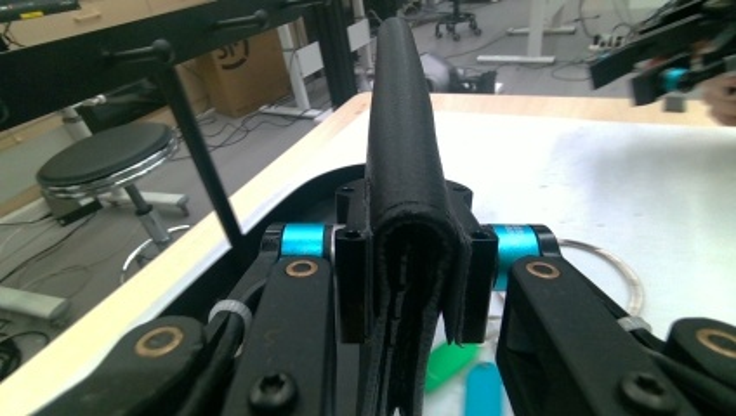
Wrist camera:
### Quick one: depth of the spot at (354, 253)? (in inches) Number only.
3.1

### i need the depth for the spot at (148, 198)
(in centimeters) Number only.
161.6

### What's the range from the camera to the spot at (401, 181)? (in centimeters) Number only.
9.1

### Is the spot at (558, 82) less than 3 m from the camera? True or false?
true

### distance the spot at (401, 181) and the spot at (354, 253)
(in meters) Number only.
0.023

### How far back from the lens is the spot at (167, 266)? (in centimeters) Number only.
36.2

